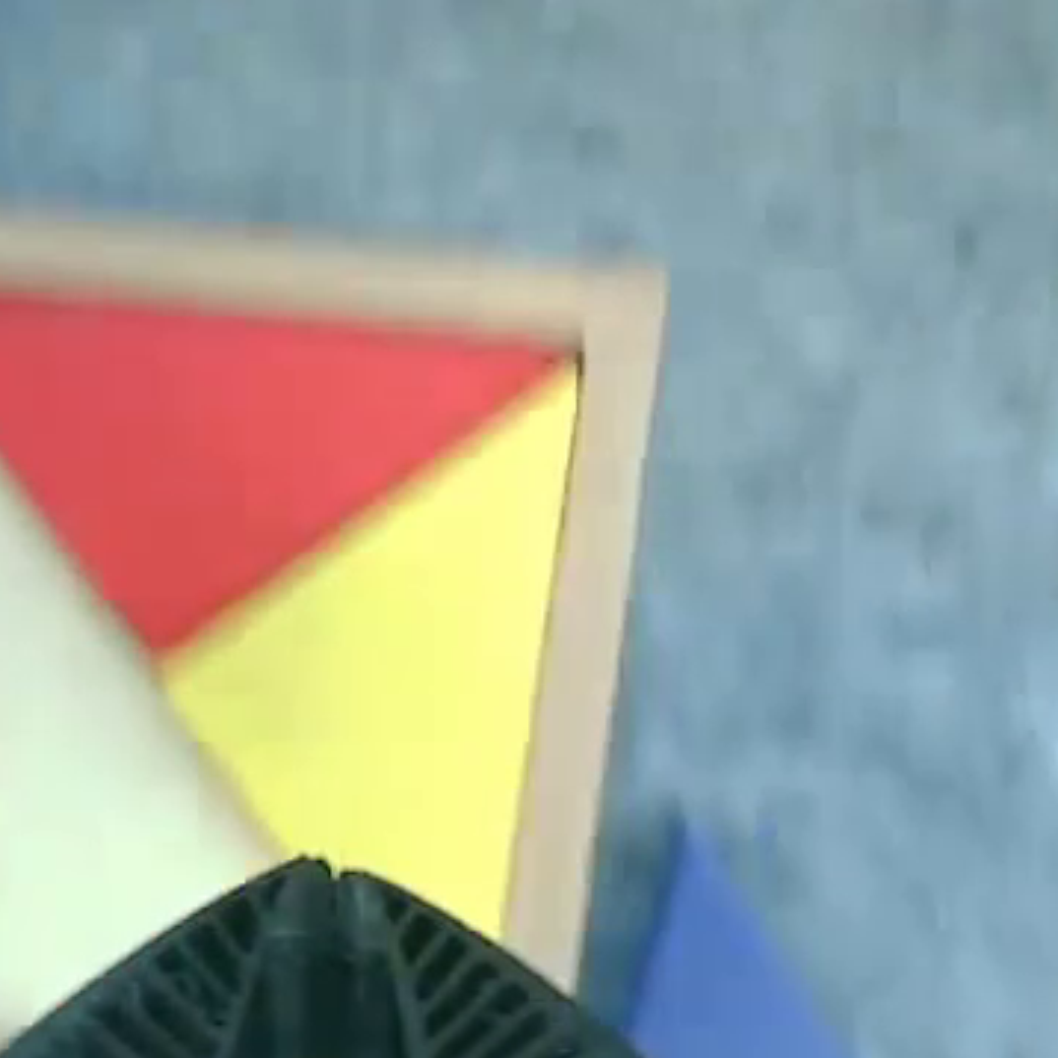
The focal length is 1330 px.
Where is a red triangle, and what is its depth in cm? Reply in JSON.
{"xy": [193, 447], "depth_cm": 18.1}
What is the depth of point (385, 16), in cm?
19.2
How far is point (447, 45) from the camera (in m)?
0.19
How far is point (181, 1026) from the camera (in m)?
0.10
